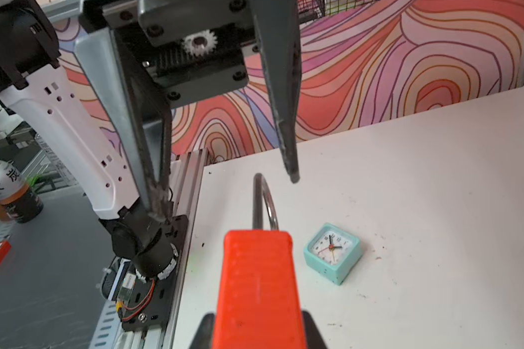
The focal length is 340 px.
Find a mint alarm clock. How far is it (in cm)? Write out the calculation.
Pixel: (332, 254)
Opposite edges: (318, 271), (347, 232)
Size in pixels = √((347 - 318)² + (271 - 232)²) = 49 px
Real size ≈ 6.6 cm
Distance from the camera = focal length × real size / size in pixels = 340 × 6.6 / 49 = 45.8 cm
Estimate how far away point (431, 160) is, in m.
0.581
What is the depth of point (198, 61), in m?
0.185
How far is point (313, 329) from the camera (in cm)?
8.4
